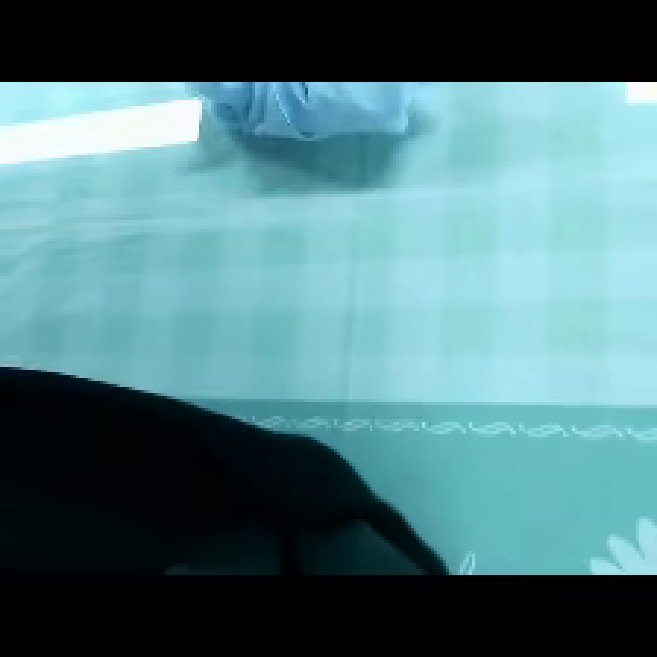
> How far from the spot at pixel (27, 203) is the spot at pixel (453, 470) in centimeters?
51.5
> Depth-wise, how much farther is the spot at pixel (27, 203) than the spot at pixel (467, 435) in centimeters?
19.8
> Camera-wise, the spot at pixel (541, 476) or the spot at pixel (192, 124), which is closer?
spot at pixel (541, 476)
